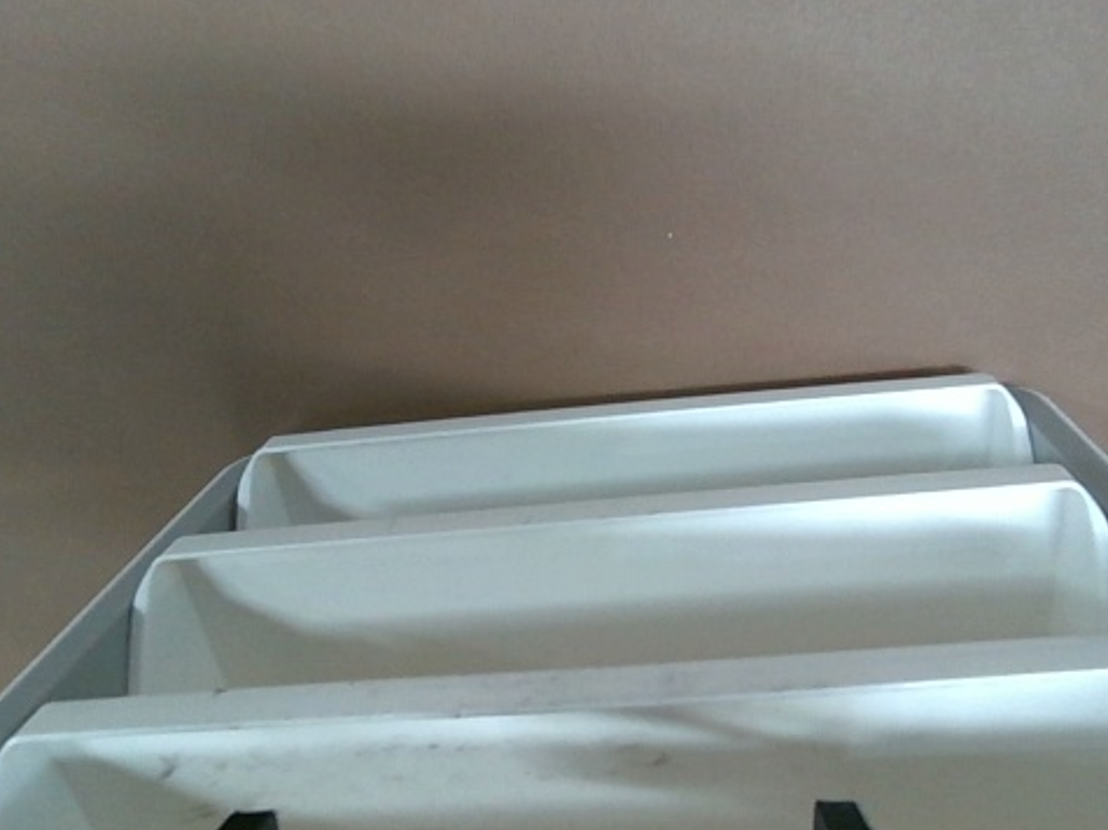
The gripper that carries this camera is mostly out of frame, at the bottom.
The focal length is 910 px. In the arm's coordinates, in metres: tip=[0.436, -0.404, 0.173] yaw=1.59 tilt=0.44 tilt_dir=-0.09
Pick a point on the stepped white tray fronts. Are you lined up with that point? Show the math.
Stepped white tray fronts: pixel (626, 556)
Going straight down, the gripper lands at: (564, 725)
Gap right in the picture ≈ 0.011 m
Gap up in the picture ≈ -0.003 m
Picture right, in the arm's axes = (cos(yaw), sin(yaw)) = (cos(1.59), sin(1.59)) = (-0.019, 1.000)
Picture up, in the arm's axes = (-sin(yaw), cos(yaw)) = (-1.000, -0.019)
Move = gap right × picture right + gap up × picture up = 0.011 × (-0.019, 1.000) + (-0.003) × (-1.000, -0.019) = (0.003, 0.011) m
New position = tip + move = (0.436, -0.404) + (0.003, 0.011) = (0.439, -0.393) m
Distance to move = √(0.003² + 0.011²) = 0.011 m
Lined up (within 0.02 m)? 0.011 < 0.02, so yes
